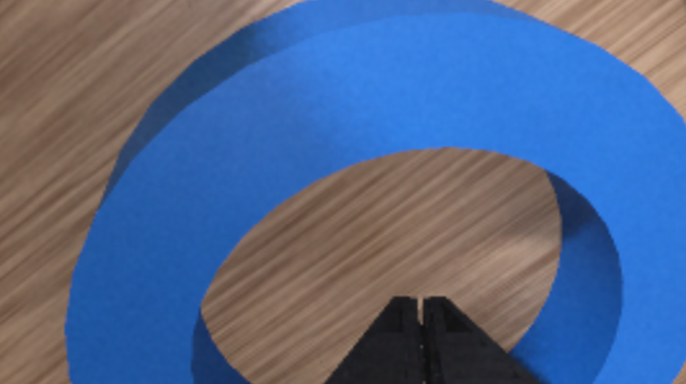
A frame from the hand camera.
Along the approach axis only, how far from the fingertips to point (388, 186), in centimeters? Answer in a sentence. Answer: Along where the gripper points, the separation between its tips and point (388, 186) is 1.0 centimetres.
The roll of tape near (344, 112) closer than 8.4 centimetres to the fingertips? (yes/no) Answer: Yes
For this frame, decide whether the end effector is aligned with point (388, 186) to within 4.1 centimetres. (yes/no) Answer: Yes
